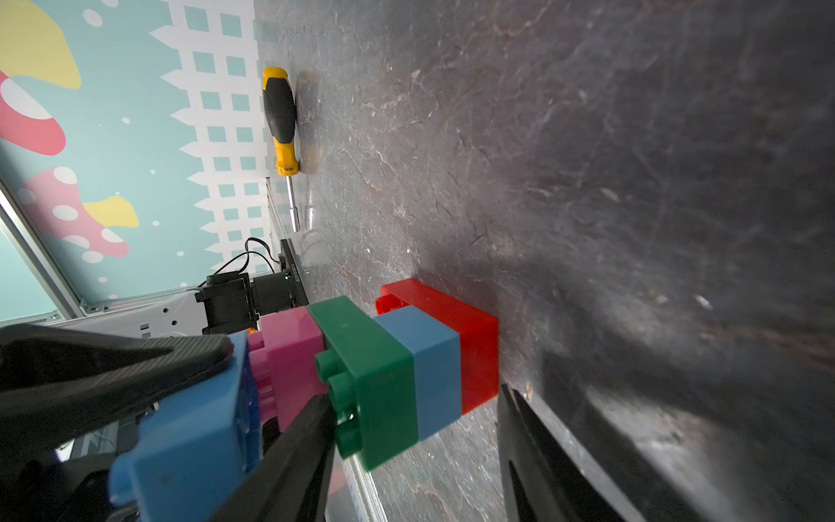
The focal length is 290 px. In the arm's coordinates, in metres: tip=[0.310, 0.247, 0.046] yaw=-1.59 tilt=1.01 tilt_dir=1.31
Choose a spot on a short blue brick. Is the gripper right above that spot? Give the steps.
Short blue brick: pixel (433, 341)
Going straight down, the gripper lands at: (413, 419)
Offset right in the image ≈ -0.003 m
Offset up in the image ≈ 0.021 m
Image right, in the arm's axes = (cos(yaw), sin(yaw)) = (cos(-1.59), sin(-1.59)) = (-0.019, -1.000)
Image up, in the arm's axes = (-sin(yaw), cos(yaw)) = (1.000, -0.019)
Move = offset right * image right + offset up * image up = -0.003 * (-0.019, -1.000) + 0.021 * (1.000, -0.019) = (0.021, 0.003) m
Goal = tip + move = (0.310, 0.247) + (0.021, 0.003) = (0.331, 0.250) m
Distance to move = sqrt(0.021^2 + 0.003^2) = 0.021 m
Lined up (within 0.02 m)? 0.021 >= 0.02, so no
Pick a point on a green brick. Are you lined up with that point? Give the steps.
Green brick: pixel (363, 363)
Going straight down, the gripper lands at: (413, 419)
Offset right in the image ≈ -0.007 m
Offset up in the image ≈ 0.019 m
Image right, in the arm's axes = (cos(yaw), sin(yaw)) = (cos(-1.59), sin(-1.59)) = (-0.019, -1.000)
Image up, in the arm's axes = (-sin(yaw), cos(yaw)) = (1.000, -0.019)
Move = offset right * image right + offset up * image up = -0.007 * (-0.019, -1.000) + 0.019 * (1.000, -0.019) = (0.019, 0.007) m
Goal = tip + move = (0.310, 0.247) + (0.019, 0.007) = (0.329, 0.254) m
Distance to move = sqrt(0.019^2 + 0.007^2) = 0.02025 m
Lined up (within 0.02 m)? 0.02025 >= 0.02, so no
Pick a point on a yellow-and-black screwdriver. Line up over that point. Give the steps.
Yellow-and-black screwdriver: pixel (279, 105)
Going straight down, the gripper lands at: (413, 419)
Offset right in the image ≈ -0.300 m
Offset up in the image ≈ 0.134 m
Image right, in the arm's axes = (cos(yaw), sin(yaw)) = (cos(-1.59), sin(-1.59)) = (-0.019, -1.000)
Image up, in the arm's axes = (-sin(yaw), cos(yaw)) = (1.000, -0.019)
Move = offset right * image right + offset up * image up = -0.300 * (-0.019, -1.000) + 0.134 * (1.000, -0.019) = (0.140, 0.297) m
Goal = tip + move = (0.310, 0.247) + (0.140, 0.297) = (0.450, 0.544) m
Distance to move = sqrt(0.140^2 + 0.297^2) = 0.328 m
Lined up already (within 0.02 m)? 0.328 >= 0.02, so no
